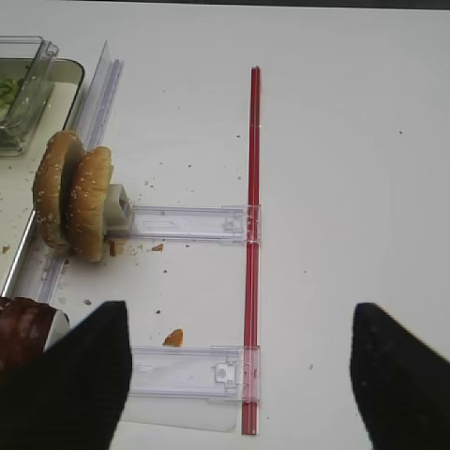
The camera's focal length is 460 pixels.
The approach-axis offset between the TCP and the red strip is 20 centimeters.
